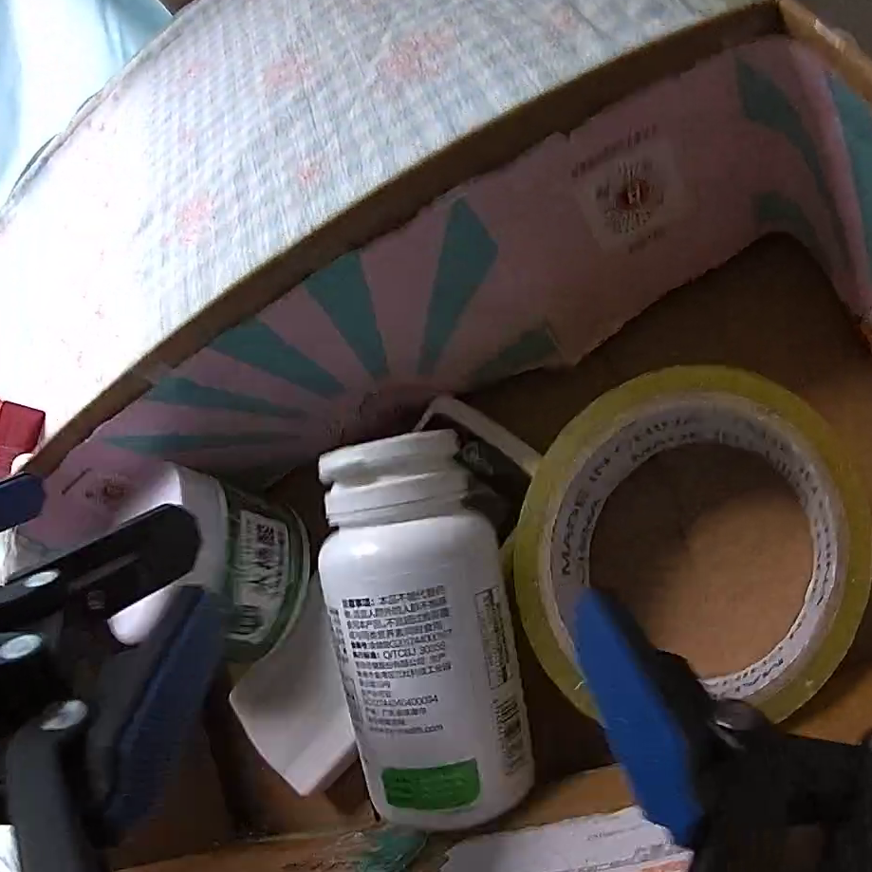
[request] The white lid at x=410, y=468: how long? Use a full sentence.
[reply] Judging from the image, the white lid at x=410, y=468 is about 3.4 centimetres long.
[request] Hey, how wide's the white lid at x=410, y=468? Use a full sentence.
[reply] The white lid at x=410, y=468 is roughly 1.7 centimetres across.
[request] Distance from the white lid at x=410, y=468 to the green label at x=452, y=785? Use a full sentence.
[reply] Measured in 3D, the distance from the green label at x=452, y=785 to the white lid at x=410, y=468 is 8.5 centimetres.
